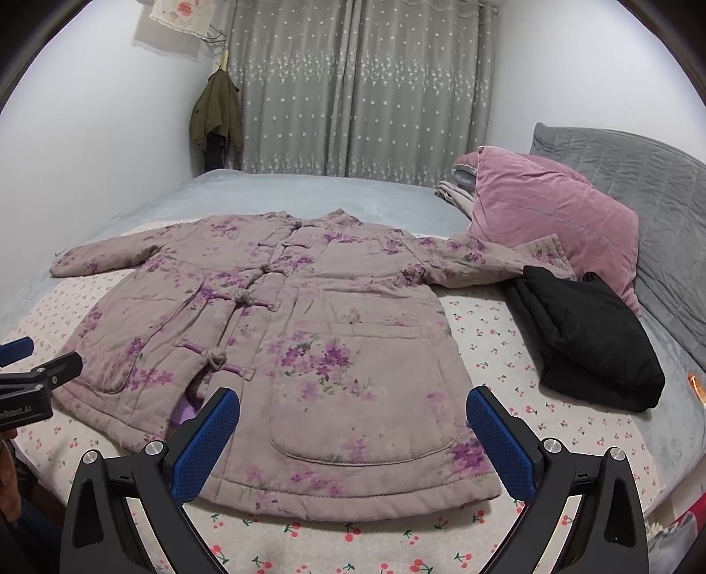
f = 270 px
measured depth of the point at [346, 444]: 8 in.
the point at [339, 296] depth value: 15 in.
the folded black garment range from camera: 10 in.
